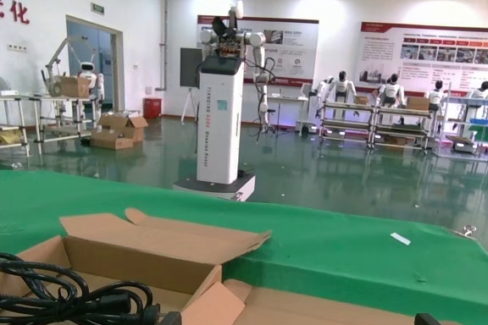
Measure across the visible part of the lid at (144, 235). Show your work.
Real size: about 30.0 cm
Edges: (63, 225), (251, 250)
Size in the image = sqrt((251 - 63)^2 + (250 - 225)^2) = 190 px
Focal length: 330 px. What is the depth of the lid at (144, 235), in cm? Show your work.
Distance = focal length * real size / size in the image = 330 * 30.0 / 190 = 52.1 cm
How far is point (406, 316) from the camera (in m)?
0.438
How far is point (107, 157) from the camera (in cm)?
422.7
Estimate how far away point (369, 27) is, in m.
5.982
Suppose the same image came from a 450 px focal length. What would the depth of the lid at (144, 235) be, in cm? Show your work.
Distance = focal length * real size / size in the image = 450 * 30.0 / 190 = 71.1 cm
